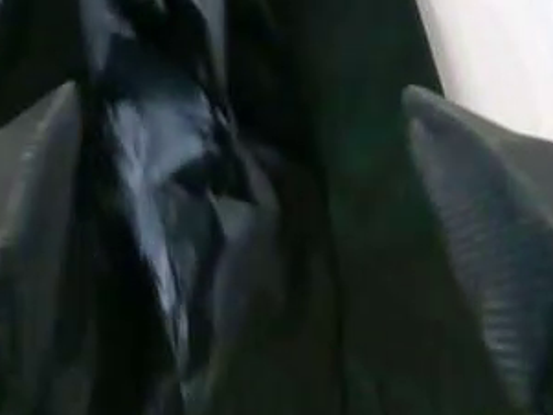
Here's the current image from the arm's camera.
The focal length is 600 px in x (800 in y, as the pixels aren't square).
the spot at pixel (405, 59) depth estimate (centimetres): 32
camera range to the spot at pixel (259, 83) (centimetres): 33
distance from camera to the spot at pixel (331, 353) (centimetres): 39
